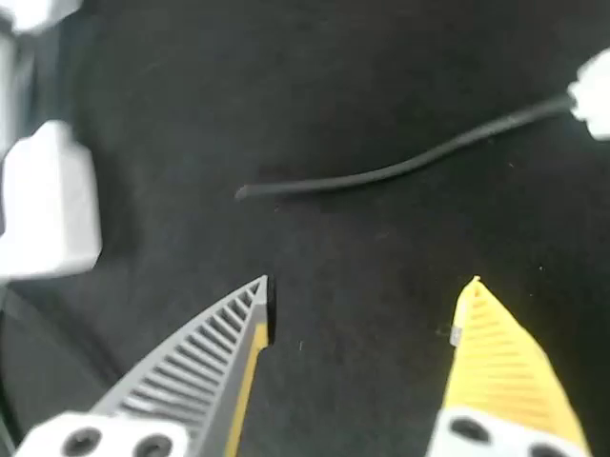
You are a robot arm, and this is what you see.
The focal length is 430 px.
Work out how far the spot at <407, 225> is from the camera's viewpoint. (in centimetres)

17.8 centimetres or so.

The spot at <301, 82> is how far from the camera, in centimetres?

Maybe 18.5 centimetres.

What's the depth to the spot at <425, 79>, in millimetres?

The spot at <425, 79> sits about 178 millimetres away.

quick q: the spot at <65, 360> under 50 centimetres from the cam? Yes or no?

yes

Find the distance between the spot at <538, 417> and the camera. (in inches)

Roughly 3.0 inches.

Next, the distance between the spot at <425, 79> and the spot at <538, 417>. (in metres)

Just about 0.139 metres.

